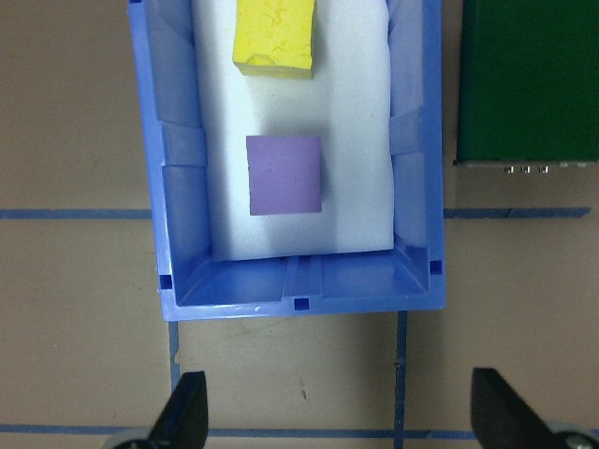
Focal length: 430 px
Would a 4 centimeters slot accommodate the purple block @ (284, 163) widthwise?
nope

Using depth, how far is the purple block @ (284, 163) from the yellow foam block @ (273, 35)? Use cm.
9.5

